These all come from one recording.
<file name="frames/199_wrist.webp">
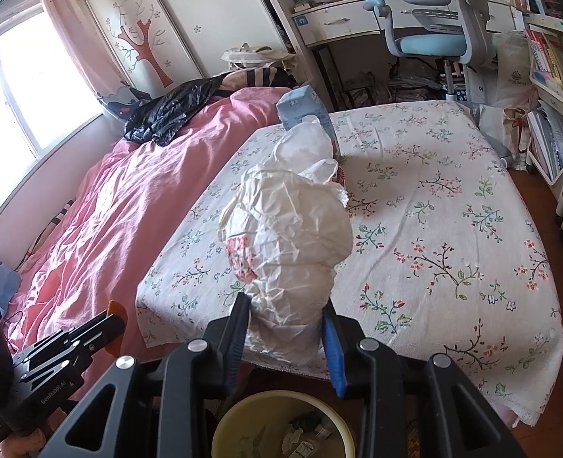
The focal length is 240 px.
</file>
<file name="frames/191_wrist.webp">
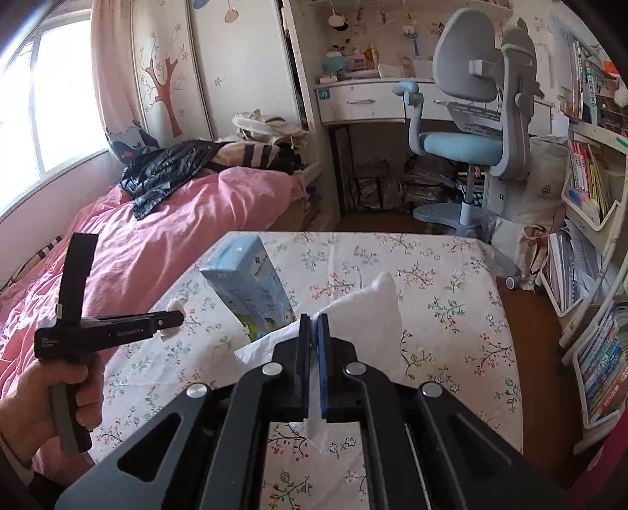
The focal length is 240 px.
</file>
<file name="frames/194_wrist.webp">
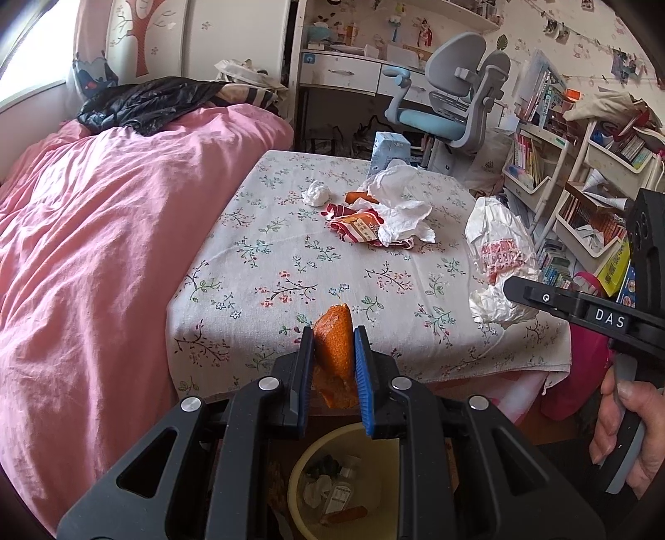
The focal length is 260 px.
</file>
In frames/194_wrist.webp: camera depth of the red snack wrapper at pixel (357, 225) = 320 millimetres
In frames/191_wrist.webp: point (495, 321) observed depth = 214 millimetres
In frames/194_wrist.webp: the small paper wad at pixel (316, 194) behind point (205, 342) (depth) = 181 millimetres
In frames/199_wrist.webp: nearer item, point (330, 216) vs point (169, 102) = point (330, 216)
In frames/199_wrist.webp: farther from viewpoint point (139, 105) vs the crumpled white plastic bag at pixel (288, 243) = point (139, 105)
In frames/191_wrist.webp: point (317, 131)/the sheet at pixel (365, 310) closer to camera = the sheet at pixel (365, 310)
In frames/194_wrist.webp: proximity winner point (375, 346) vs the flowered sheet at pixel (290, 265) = point (375, 346)
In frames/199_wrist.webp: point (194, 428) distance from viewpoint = 41 millimetres
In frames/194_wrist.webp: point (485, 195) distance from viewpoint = 1057 millimetres
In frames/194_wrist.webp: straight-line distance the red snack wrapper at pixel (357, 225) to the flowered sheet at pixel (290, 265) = 103 millimetres
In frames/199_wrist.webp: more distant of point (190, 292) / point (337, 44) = point (337, 44)
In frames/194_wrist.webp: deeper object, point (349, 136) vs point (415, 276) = point (349, 136)
